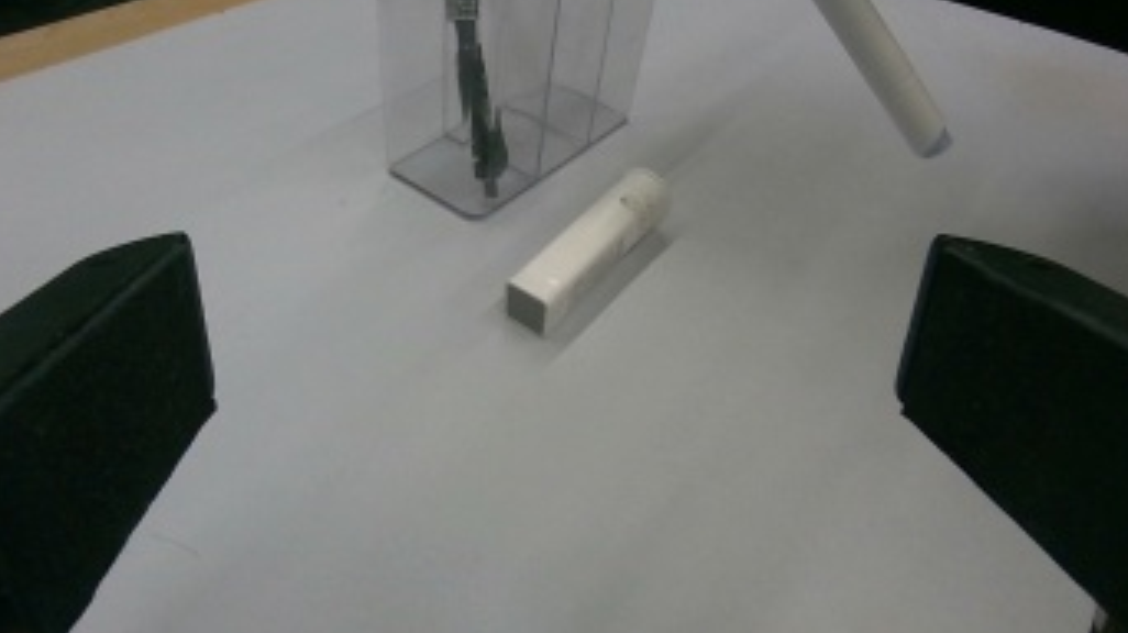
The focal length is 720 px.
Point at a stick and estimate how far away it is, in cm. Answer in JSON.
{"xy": [588, 252], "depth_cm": 27.2}
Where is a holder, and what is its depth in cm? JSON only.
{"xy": [519, 51], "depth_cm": 27.2}
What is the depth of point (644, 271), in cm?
29.6
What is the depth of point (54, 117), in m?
0.35
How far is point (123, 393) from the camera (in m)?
0.07
